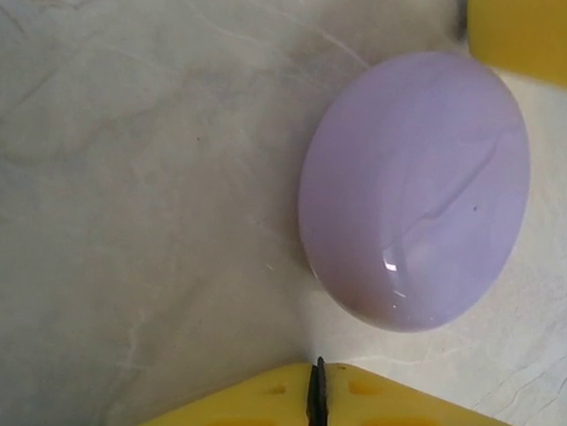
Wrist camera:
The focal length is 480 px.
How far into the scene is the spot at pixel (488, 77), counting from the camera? 3.1 inches
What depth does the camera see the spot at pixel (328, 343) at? 3.8 inches
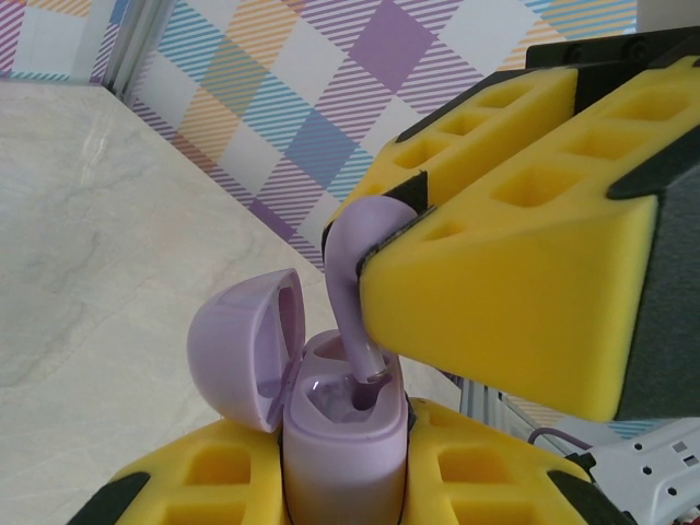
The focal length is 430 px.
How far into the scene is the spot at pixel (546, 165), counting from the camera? 2.5 inches
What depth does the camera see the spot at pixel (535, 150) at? 2.7 inches
